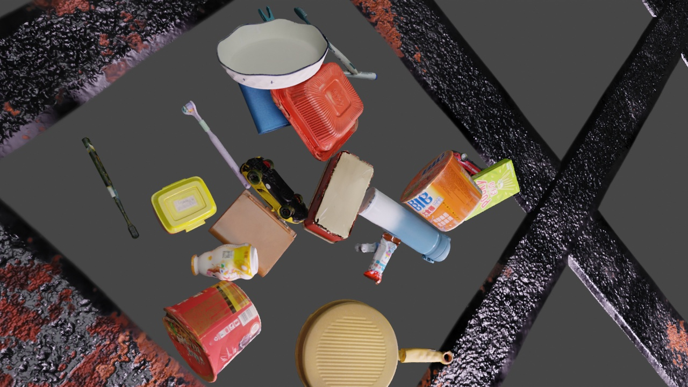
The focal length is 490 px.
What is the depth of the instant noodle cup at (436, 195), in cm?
103.5
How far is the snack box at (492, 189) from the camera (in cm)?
113.4
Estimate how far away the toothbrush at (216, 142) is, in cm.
90.8
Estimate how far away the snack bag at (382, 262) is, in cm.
100.7
